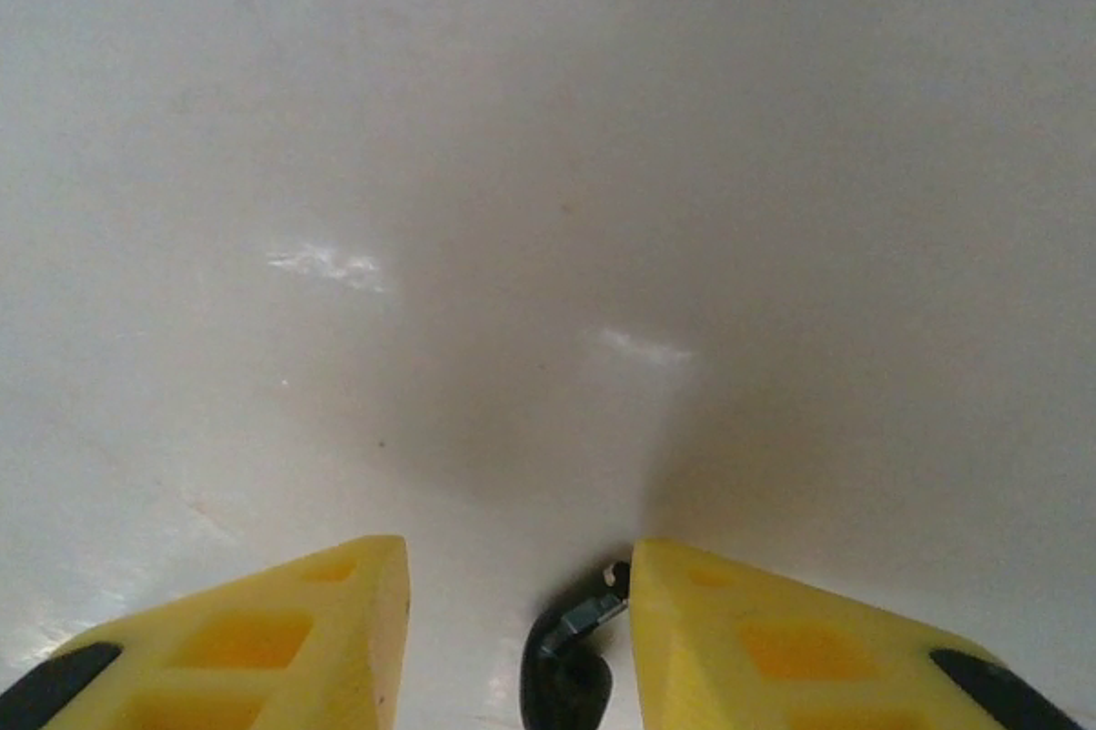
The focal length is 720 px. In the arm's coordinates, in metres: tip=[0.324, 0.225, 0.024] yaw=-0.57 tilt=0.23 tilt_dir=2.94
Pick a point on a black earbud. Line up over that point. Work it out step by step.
Black earbud: pixel (568, 681)
Where the gripper would land: (530, 529)
Error right in the image ≈ 0.007 m
Error up in the image ≈ -0.023 m
Image right, in the arm's axes = (cos(yaw), sin(yaw)) = (cos(-0.57), sin(-0.57)) = (0.842, -0.540)
Image up, in the arm's axes = (-sin(yaw), cos(yaw)) = (0.540, 0.842)
Move = error right × image right + error up × image up = 0.007 × (0.842, -0.540) + (-0.023) × (0.540, 0.842) = (-0.007, -0.023) m
Goal = tip + move = (0.324, 0.225) + (-0.007, -0.023) = (0.317, 0.202) m
Distance to move = √((-0.007)² + (-0.023)²) = 0.024 m
Lined up to begin with (within 0.02 m)? 0.024 ≥ 0.02, so no
